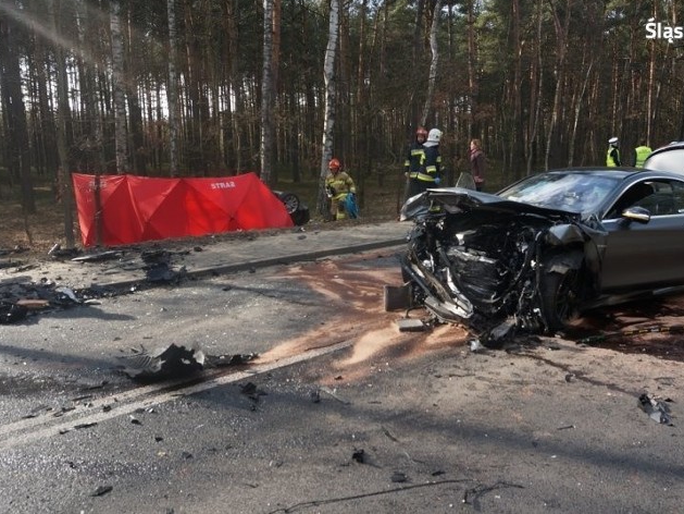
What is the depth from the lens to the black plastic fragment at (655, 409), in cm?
419.5
